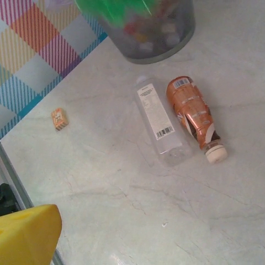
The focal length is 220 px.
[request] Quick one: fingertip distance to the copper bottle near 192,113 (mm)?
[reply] Roughly 279 mm.
